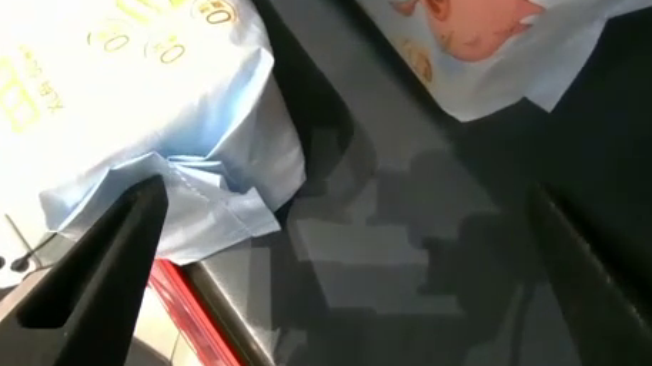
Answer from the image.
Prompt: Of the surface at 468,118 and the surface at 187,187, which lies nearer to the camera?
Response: the surface at 187,187

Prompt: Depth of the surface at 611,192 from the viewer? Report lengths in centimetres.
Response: 21.2 centimeters

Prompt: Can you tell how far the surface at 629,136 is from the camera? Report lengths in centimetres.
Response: 21.7 centimeters

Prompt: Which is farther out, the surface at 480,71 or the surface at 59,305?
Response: the surface at 480,71

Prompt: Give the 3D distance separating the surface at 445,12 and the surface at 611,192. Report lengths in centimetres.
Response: 11.6 centimeters

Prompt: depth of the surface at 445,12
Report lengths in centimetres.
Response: 16.7 centimeters

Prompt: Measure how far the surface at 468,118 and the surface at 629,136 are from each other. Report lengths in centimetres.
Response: 7.3 centimeters

